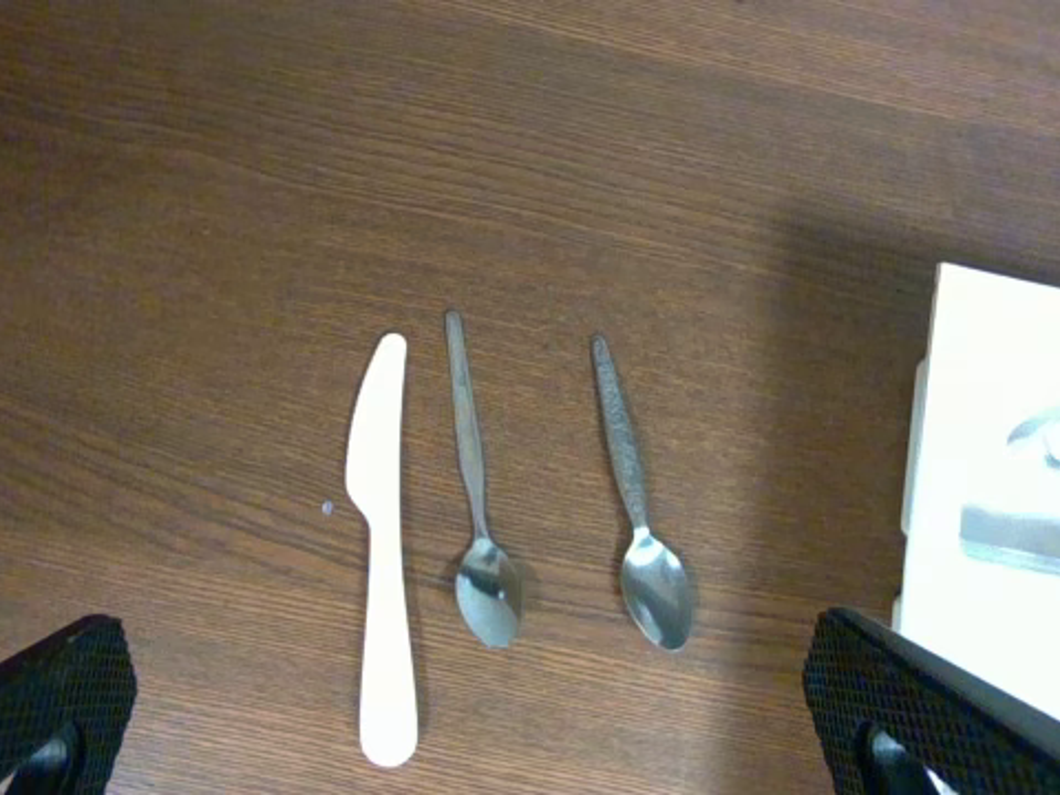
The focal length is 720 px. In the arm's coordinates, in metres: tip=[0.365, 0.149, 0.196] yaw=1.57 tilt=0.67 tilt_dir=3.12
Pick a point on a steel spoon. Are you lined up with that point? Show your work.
Steel spoon: at (656, 586)
Spot straight below the gripper: (461, 586)
Error right in the picture ~ 0.081 m
Error up in the picture ~ 0.001 m
Picture right, in the arm's axes = (cos(yaw), sin(yaw)) = (cos(1.57), sin(1.57)) = (0.001, 1.000)
Picture up, in the arm's axes = (-sin(yaw), cos(yaw)) = (-1.000, 0.001)
Move = error right * picture right + error up * picture up = 0.081 * (0.001, 1.000) + 0.001 * (-1.000, 0.001) = (-0.001, 0.081) m
New position = tip + move = (0.365, 0.149) + (-0.001, 0.081) = (0.364, 0.230) m
Distance to move = sqrt((-0.001)**2 + 0.081**2) = 0.081 m
Lined up (within 0.02 m)? 0.081 >= 0.02, so no
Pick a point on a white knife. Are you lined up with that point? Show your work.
White knife: at (372, 456)
Spot straight below the gripper: (461, 586)
Error right in the picture ~ -0.039 m
Error up in the picture ~ 0.053 m
Picture right, in the arm's axes = (cos(yaw), sin(yaw)) = (cos(1.57), sin(1.57)) = (0.001, 1.000)
Picture up, in the arm's axes = (-sin(yaw), cos(yaw)) = (-1.000, 0.001)
Move = error right * picture right + error up * picture up = -0.039 * (0.001, 1.000) + 0.053 * (-1.000, 0.001) = (-0.053, -0.039) m
New position = tip + move = (0.365, 0.149) + (-0.053, -0.039) = (0.312, 0.110) m
Distance to move = sqrt((-0.053)**2 + (-0.039)**2) = 0.066 m
Lined up (within 0.02 m)? 0.066 >= 0.02, so no
